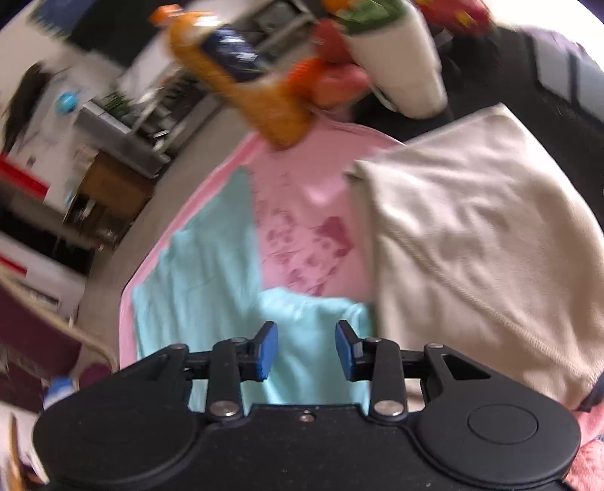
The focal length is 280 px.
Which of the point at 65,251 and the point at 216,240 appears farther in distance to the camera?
the point at 65,251

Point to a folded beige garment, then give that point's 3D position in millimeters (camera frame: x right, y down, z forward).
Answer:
[472,246], at (116, -11, 176)

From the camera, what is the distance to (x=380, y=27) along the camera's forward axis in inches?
7.50

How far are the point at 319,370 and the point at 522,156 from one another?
0.255 meters

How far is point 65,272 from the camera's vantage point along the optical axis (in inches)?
105.58

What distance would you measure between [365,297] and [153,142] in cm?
240.6

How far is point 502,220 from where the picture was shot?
0.168 meters

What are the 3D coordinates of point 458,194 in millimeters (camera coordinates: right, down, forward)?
(121, -55, 200)

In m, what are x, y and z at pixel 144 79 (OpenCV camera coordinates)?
(-1.306, -1.453, 1.622)

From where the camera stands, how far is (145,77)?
161.4cm

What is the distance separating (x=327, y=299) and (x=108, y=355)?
0.641 metres

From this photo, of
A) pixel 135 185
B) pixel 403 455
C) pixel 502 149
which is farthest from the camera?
pixel 135 185

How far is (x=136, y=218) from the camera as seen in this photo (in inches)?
85.12

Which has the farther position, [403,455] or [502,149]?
[502,149]

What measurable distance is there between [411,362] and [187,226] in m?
0.505

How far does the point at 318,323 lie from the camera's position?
24.0 cm

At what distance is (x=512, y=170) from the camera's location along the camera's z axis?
17.5cm

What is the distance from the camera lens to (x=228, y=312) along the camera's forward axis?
342 millimetres
